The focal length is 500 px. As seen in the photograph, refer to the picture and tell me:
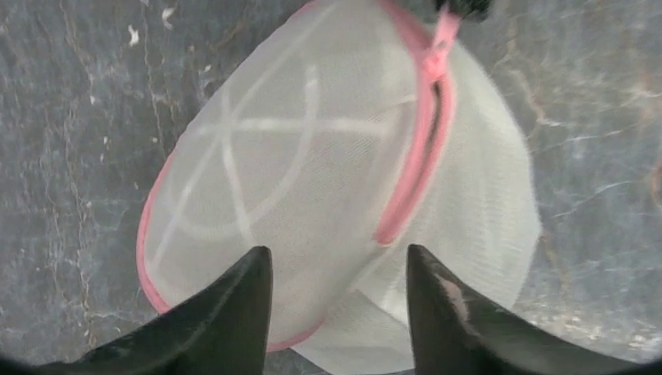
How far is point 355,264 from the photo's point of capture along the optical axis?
0.574 ft

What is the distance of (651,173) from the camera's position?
249 millimetres

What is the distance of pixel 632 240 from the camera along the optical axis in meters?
0.25

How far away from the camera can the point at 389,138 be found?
163 millimetres

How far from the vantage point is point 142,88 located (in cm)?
30.0

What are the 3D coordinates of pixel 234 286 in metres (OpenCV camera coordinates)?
(-0.021, 0.021, 0.107)

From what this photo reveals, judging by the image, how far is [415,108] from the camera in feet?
0.53

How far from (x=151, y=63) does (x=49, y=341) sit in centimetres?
18.5

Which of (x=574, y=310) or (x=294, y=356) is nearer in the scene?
(x=574, y=310)

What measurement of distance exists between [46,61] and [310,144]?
22.7cm

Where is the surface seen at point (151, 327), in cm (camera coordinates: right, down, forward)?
(-3.2, 2.5, 8.8)

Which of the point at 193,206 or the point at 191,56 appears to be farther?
the point at 191,56

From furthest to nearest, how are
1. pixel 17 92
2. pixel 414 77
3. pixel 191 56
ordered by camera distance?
1. pixel 17 92
2. pixel 191 56
3. pixel 414 77

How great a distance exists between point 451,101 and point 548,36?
5.12 inches

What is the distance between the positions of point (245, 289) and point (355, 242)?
0.220ft

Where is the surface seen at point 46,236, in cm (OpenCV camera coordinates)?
(-17.8, 3.1, 31.2)

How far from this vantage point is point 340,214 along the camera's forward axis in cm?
17.0

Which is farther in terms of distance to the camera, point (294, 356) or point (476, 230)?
point (294, 356)

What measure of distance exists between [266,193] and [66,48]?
0.21 metres

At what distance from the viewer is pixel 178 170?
0.697 ft

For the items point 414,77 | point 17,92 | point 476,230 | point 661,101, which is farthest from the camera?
point 17,92

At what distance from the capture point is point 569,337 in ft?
0.84

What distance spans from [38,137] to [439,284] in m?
0.30
